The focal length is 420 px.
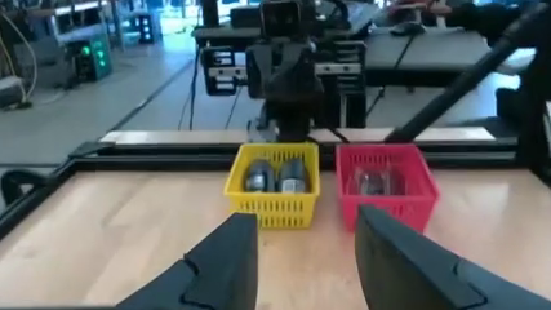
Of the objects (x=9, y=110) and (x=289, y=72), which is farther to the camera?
(x=9, y=110)

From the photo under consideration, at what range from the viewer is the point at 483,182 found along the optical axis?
621 millimetres

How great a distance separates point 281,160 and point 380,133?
0.828 feet

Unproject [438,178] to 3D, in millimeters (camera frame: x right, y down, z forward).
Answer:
(244, 36, 635)

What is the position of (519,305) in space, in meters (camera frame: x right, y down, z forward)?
(0.034, 0.021, 0.060)

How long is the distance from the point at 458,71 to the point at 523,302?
104.7 centimetres

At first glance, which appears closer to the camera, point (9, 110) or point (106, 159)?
point (106, 159)

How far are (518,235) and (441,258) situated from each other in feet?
1.645

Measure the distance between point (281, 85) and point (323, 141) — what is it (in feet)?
1.018

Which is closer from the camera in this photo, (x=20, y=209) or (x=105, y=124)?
(x=20, y=209)

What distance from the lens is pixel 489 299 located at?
62 millimetres

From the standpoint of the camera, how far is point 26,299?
426 millimetres

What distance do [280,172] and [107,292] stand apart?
0.271 meters

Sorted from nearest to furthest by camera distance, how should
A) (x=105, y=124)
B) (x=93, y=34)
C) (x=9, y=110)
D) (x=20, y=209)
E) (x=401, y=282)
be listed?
(x=401, y=282) → (x=20, y=209) → (x=105, y=124) → (x=9, y=110) → (x=93, y=34)

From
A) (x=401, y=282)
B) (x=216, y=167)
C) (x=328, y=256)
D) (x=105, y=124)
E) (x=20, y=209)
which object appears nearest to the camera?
(x=401, y=282)

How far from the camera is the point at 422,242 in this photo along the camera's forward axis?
0.273 feet

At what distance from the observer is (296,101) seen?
0.441m

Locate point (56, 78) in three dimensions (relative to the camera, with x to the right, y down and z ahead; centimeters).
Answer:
(-244.8, -85.7, 455.2)

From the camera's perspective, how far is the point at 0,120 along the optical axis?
11.765 ft

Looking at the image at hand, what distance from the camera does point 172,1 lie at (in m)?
4.820

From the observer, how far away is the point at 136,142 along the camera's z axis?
30.21 inches

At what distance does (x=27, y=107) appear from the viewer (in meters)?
3.926
